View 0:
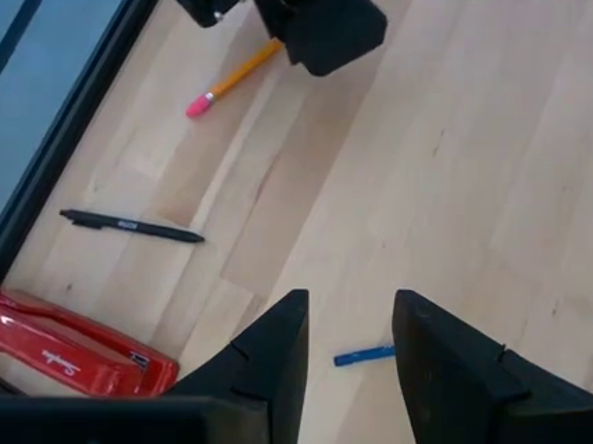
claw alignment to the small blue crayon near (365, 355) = right by 1 in; down by 6 in
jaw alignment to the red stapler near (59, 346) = left by 8 in; down by 5 in
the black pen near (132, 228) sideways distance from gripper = left by 7 in
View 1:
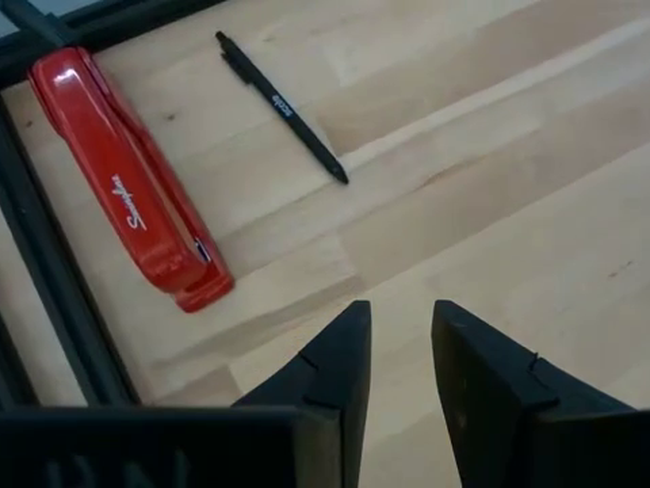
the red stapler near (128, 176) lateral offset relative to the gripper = left by 6 in
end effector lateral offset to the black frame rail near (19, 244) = left by 9 in
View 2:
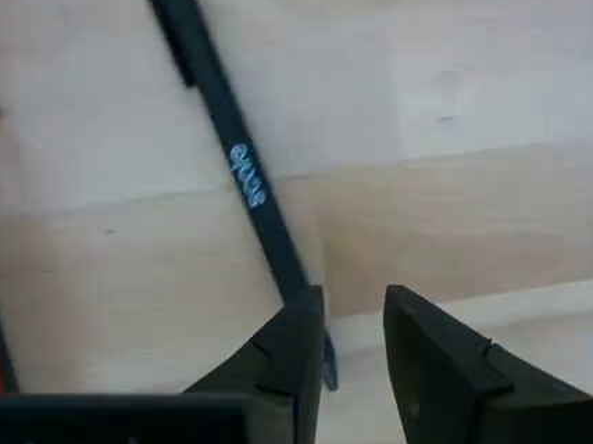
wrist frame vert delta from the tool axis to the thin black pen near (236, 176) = up by 1 in
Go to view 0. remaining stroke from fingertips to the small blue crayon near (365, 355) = 8 in
